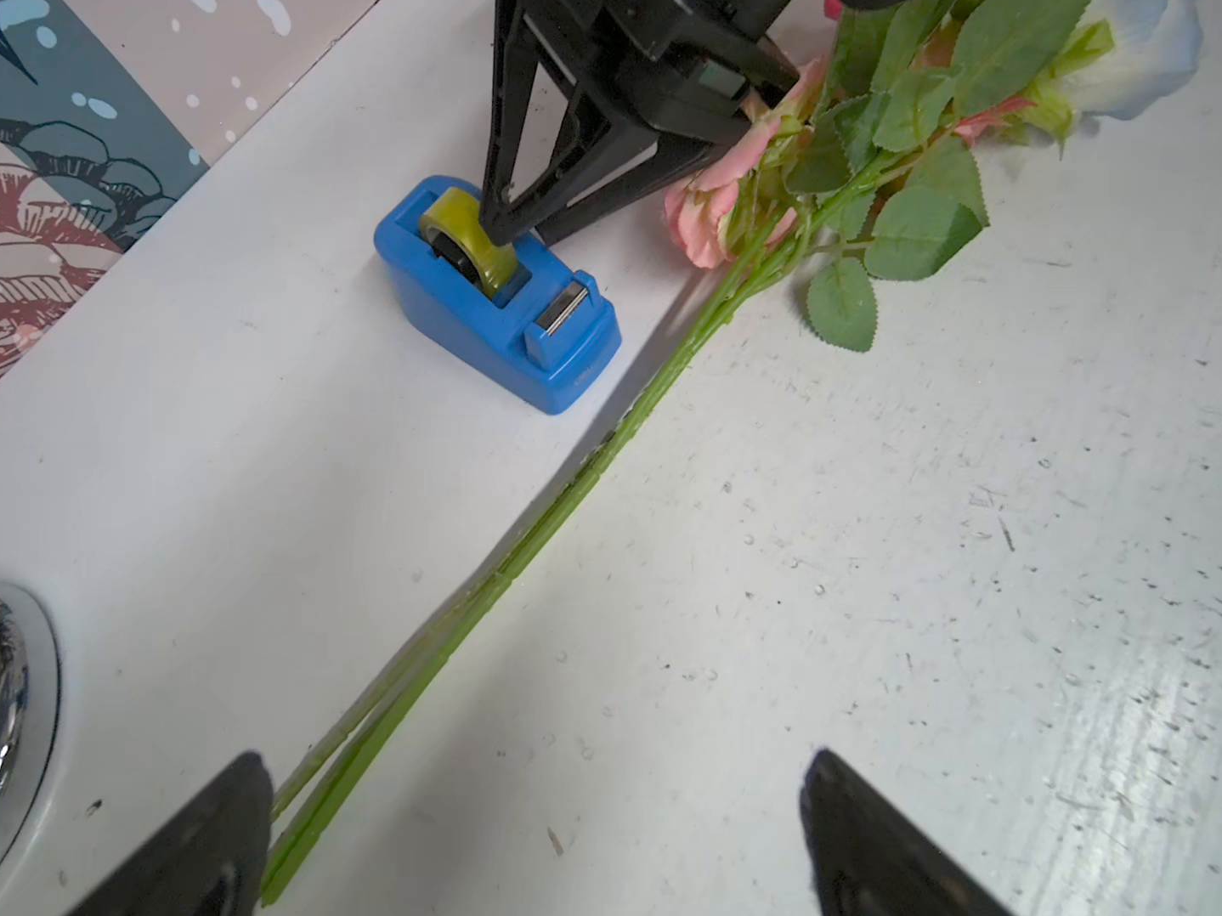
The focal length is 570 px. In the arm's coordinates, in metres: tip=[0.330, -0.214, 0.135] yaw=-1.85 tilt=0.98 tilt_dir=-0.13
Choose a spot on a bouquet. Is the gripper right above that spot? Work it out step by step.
Bouquet: at (1056, 39)
Where the gripper would land: (606, 778)
Gap right in the picture ≈ 0.199 m
Gap up in the picture ≈ 0.239 m
Picture right, in the arm's axes = (cos(yaw), sin(yaw)) = (cos(-1.85), sin(-1.85)) = (-0.276, -0.961)
Picture up, in the arm's axes = (-sin(yaw), cos(yaw)) = (0.961, -0.276)
Move = gap right * picture right + gap up * picture up = 0.199 * (-0.276, -0.961) + 0.239 * (0.961, -0.276) = (0.175, -0.257) m
Target = tip + move = (0.330, -0.214) + (0.175, -0.257) = (0.505, -0.471) m
Distance to move = sqrt(0.175^2 + (-0.257)^2) = 0.311 m
Lined up (within 0.02 m)? 0.311 >= 0.02, so no
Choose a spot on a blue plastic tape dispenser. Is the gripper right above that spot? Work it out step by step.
Blue plastic tape dispenser: at (501, 304)
Where the gripper would land: (606, 778)
Gap right in the picture ≈ -0.032 m
Gap up in the picture ≈ 0.176 m
Picture right, in the arm's axes = (cos(yaw), sin(yaw)) = (cos(-1.85), sin(-1.85)) = (-0.276, -0.961)
Picture up, in the arm's axes = (-sin(yaw), cos(yaw)) = (0.961, -0.276)
Move = gap right * picture right + gap up * picture up = -0.032 * (-0.276, -0.961) + 0.176 * (0.961, -0.276) = (0.178, -0.018) m
Target = tip + move = (0.330, -0.214) + (0.178, -0.018) = (0.508, -0.232) m
Distance to move = sqrt(0.178^2 + (-0.018)^2) = 0.179 m
Lined up (within 0.02 m)? 0.179 >= 0.02, so no
